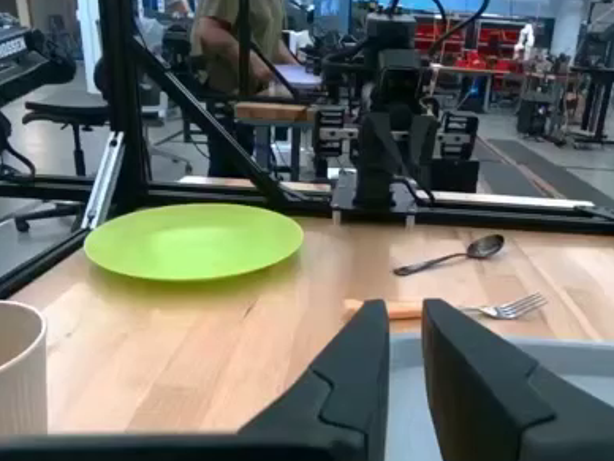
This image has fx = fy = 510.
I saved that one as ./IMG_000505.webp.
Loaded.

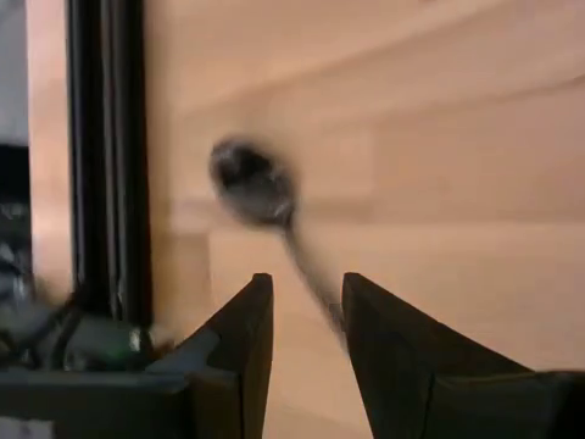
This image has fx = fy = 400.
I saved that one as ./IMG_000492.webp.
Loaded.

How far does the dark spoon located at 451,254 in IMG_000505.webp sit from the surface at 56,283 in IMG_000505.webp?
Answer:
They're about 45.0 cm apart.
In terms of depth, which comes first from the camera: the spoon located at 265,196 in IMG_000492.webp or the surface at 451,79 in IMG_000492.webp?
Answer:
Pretty sure it's the surface at 451,79 in IMG_000492.webp.
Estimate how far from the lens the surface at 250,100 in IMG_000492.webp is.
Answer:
About 24.3 cm from the camera.
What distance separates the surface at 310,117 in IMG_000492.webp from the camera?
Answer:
Roughly 22.1 cm from the viewpoint.
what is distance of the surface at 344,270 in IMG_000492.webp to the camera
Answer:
I'd say 20.9 cm.
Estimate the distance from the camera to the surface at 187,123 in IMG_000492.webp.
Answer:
Somewhere near 27.2 cm.
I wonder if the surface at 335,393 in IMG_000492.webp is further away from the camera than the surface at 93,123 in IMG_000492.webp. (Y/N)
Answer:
N.
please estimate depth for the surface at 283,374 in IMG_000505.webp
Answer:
About 40.3 cm.
